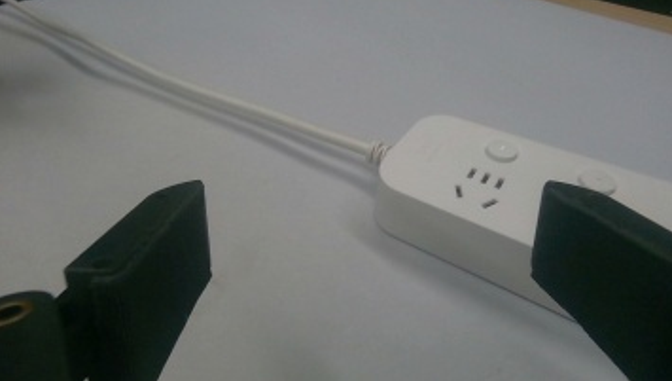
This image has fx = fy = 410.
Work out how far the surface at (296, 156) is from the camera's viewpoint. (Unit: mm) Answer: 248 millimeters, roughly.
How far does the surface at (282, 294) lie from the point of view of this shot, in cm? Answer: It's roughly 18.0 centimeters from the lens.
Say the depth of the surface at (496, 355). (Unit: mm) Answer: Maybe 160 millimeters.
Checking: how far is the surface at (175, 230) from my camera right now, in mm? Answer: The surface at (175, 230) sits about 76 millimeters away.
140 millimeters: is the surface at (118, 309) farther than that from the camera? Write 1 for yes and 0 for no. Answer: 0
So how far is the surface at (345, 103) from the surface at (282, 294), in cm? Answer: I'd say 15.6 centimeters.
